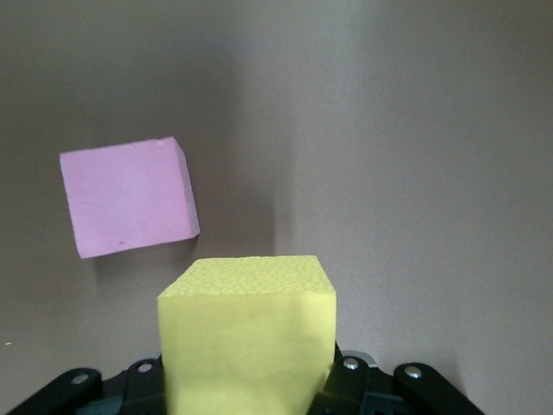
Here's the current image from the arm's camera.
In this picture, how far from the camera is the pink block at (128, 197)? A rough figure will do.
7 inches.
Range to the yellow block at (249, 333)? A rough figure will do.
4 inches.
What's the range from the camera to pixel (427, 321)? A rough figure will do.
10 inches.
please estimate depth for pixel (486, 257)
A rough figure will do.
10 inches.
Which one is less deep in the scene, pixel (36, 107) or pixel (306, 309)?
Pixel (306, 309).
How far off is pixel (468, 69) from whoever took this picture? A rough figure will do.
10 inches.
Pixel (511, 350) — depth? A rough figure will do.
10 inches.
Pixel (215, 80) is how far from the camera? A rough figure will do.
10 inches.
